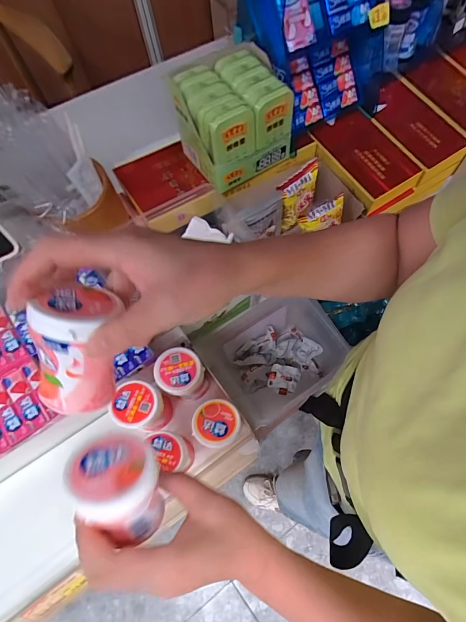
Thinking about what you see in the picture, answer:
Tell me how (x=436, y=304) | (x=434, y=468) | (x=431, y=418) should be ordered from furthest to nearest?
1. (x=436, y=304)
2. (x=431, y=418)
3. (x=434, y=468)

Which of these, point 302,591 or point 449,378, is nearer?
point 449,378

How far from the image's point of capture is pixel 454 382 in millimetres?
181

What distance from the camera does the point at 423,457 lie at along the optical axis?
17.2 cm

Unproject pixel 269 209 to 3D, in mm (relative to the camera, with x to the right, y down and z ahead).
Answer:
(63, -141, 508)

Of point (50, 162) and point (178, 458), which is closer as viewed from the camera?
point (178, 458)

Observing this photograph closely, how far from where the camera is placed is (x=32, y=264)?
0.216m

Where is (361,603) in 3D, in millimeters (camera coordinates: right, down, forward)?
(110, 252, 227)

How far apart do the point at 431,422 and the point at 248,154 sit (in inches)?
16.18

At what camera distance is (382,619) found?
21.6 cm

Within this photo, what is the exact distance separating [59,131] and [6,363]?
0.911ft

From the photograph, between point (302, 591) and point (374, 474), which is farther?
point (302, 591)

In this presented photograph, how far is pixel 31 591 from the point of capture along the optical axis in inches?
14.20

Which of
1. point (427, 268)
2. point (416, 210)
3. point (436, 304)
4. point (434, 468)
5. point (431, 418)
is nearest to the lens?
point (434, 468)

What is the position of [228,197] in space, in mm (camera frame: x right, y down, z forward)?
(3, -158, 521)

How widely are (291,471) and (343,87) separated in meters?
0.721

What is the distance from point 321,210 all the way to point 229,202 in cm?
13.9

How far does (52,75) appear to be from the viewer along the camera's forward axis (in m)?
1.121

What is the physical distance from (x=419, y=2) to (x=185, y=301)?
676 millimetres

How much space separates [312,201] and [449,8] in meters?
0.492

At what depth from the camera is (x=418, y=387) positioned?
7.88 inches

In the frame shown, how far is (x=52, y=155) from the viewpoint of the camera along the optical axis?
0.459 m

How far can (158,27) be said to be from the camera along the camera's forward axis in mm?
1723
